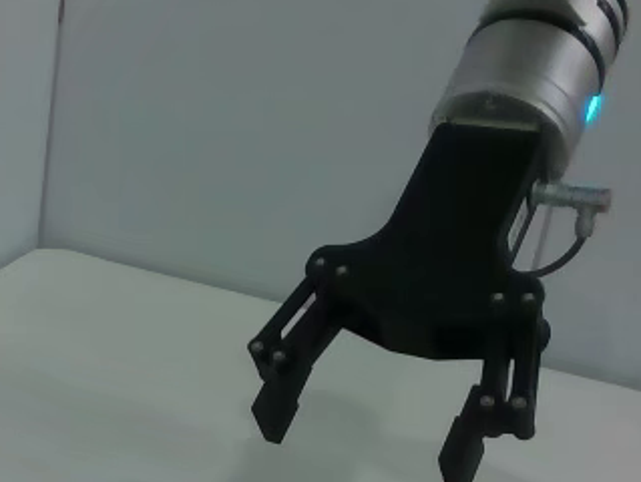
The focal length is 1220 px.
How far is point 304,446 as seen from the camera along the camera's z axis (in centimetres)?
74.2

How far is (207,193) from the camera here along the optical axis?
945 mm

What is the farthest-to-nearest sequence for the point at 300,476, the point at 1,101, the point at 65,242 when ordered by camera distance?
the point at 65,242
the point at 1,101
the point at 300,476

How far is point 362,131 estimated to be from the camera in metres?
0.902

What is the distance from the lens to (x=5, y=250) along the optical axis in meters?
0.929

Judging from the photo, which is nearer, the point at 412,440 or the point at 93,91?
the point at 412,440

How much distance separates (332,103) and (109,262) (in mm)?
232

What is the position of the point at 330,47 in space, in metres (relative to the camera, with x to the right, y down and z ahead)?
(0.006, -0.137, 0.888)

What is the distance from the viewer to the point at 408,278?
462mm

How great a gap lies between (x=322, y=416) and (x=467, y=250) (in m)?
0.348

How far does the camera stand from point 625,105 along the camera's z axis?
2.872ft

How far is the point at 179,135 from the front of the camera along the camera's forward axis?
0.933m

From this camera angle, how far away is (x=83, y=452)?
0.682 metres

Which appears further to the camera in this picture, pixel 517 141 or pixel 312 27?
pixel 312 27

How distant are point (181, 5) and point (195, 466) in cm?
36.8

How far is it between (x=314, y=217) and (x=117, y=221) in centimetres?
16.0

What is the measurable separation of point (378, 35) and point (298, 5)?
61 mm

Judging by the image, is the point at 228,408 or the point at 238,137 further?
the point at 238,137

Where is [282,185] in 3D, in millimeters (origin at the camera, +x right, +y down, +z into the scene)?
(-29, -42, 930)

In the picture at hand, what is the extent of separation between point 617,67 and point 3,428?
0.475 metres

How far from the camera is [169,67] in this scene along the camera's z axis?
91.7 centimetres

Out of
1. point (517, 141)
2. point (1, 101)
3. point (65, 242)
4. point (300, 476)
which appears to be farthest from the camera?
point (65, 242)

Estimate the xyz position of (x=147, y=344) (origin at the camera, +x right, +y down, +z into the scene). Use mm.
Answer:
(-120, 72, 849)
